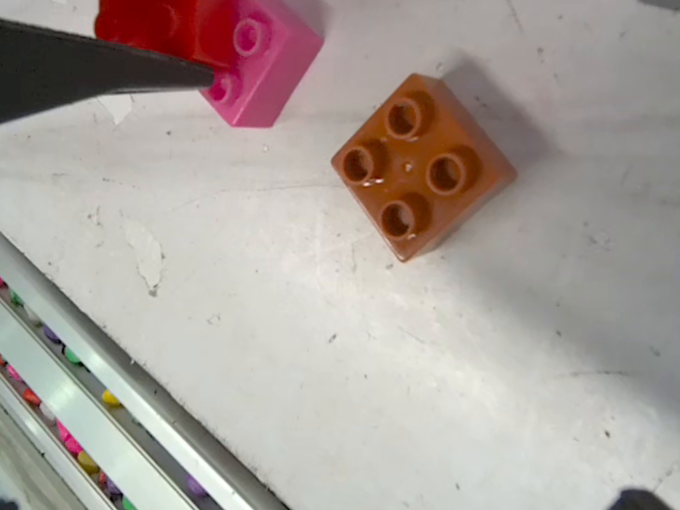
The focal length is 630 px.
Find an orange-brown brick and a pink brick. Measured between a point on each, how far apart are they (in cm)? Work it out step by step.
Orange-brown brick: pixel (420, 164), depth ~ 15.1 cm
Pink brick: pixel (277, 43), depth ~ 17.1 cm
Gap across the image ~ 4.7 cm
Depth gap = 17.1 - 15.1 = 2.0 cm
Straight-line distance = sqrt(gap across the image**2 + depth gap**2) = sqrt(4.7**2 + 2.0**2) = 5.1 cm
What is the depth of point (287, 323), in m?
0.196
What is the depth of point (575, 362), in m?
0.153
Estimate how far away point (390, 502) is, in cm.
18.0
